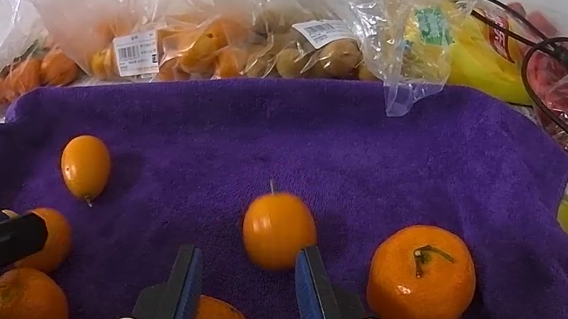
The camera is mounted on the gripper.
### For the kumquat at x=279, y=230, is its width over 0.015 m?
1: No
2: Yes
2: Yes

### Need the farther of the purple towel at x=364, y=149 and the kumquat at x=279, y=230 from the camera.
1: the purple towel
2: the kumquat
1: the purple towel

